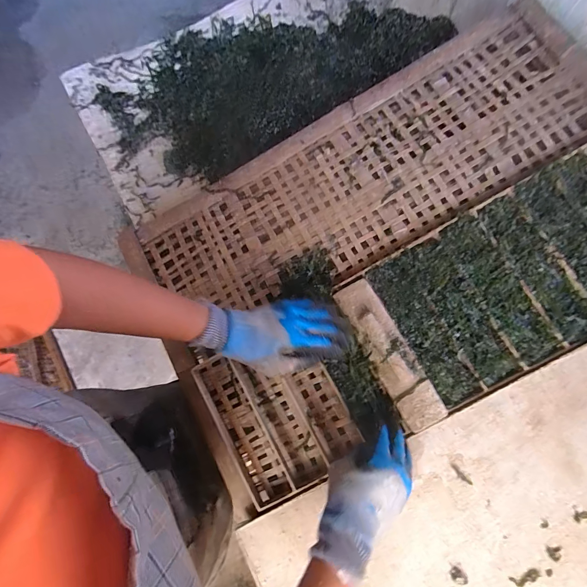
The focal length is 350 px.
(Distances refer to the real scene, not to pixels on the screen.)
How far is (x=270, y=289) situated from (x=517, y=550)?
0.469 m

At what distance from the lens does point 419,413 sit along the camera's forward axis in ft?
1.495

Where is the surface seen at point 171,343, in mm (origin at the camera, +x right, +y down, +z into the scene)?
(-195, 82, 542)

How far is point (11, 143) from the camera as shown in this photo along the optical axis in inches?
61.49

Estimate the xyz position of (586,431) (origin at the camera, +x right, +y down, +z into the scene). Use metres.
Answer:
(0.364, 0.173, 0.423)

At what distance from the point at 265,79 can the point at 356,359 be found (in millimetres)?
583

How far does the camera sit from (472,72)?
2.001 ft

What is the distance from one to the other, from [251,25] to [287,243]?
63.7cm

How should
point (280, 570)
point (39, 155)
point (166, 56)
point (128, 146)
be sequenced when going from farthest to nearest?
point (39, 155), point (166, 56), point (128, 146), point (280, 570)

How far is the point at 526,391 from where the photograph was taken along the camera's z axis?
44.5 cm

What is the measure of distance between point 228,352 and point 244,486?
0.222 m

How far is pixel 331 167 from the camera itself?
60.0cm

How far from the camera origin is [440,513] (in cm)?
42.6

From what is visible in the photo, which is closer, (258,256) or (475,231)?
(475,231)

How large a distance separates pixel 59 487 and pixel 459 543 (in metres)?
0.461

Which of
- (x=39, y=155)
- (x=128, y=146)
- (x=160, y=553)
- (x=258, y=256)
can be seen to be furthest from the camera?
(x=39, y=155)

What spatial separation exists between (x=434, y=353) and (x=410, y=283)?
0.105m

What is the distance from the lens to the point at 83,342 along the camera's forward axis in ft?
4.186

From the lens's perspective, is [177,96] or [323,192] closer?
[323,192]

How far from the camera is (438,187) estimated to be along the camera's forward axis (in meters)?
0.559

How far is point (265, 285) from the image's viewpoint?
1.826 feet

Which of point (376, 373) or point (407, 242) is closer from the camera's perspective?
point (376, 373)

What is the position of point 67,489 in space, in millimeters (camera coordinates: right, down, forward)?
(-127, 110, 183)
